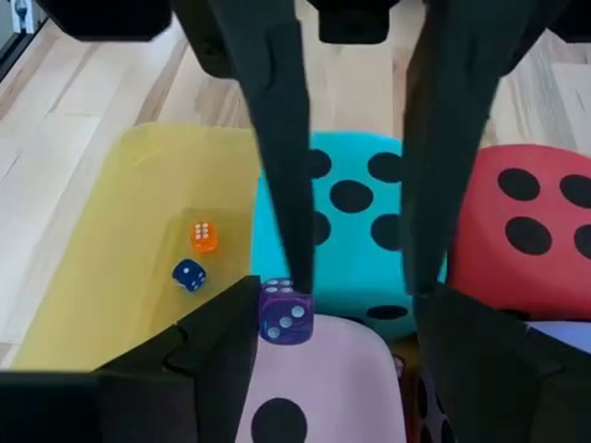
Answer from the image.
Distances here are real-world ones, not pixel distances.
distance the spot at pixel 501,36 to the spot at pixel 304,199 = 0.048 m
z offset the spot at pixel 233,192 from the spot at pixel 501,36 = 0.187 m
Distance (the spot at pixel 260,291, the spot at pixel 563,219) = 0.127 m
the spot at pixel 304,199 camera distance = 0.076 m
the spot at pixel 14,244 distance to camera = 0.251 m
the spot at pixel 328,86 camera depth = 0.321 m
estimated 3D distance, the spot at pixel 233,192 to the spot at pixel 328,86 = 0.126 m
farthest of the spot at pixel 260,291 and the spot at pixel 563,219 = The spot at pixel 563,219
